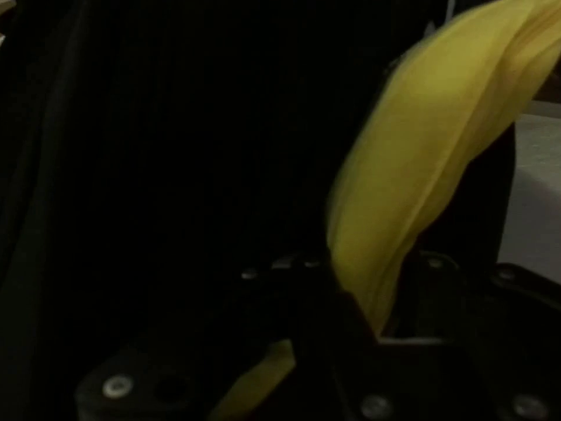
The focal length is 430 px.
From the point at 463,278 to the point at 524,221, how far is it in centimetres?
17.4

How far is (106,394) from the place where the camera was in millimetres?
77

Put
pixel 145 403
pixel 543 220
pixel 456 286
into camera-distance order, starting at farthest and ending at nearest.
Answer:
1. pixel 543 220
2. pixel 456 286
3. pixel 145 403

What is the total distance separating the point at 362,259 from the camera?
0.131 m

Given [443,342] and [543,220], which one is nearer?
[443,342]

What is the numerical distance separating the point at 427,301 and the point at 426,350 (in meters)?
0.026

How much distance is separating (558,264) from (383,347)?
0.209 meters

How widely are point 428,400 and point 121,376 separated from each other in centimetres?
5.8

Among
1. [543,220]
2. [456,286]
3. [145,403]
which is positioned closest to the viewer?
[145,403]

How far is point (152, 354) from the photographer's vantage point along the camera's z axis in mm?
88

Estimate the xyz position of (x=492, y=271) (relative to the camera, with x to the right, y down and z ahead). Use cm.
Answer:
(6.1, 1.7, 12.4)

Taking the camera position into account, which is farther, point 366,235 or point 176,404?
point 366,235

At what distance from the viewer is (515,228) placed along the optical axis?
26.3 cm

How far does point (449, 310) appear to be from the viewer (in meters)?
0.103

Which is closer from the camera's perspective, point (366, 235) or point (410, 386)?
point (410, 386)

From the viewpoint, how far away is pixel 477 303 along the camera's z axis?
0.101 meters

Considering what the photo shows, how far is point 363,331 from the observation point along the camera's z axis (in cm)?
9.0

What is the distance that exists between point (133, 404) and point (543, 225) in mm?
261

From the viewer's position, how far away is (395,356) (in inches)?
3.47

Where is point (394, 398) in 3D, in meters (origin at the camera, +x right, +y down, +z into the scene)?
(0.019, 0.031, 0.071)

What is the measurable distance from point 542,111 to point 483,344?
28.0cm

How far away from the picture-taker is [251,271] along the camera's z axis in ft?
0.416

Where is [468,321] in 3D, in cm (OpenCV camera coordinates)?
(4.1, 2.4, 9.5)
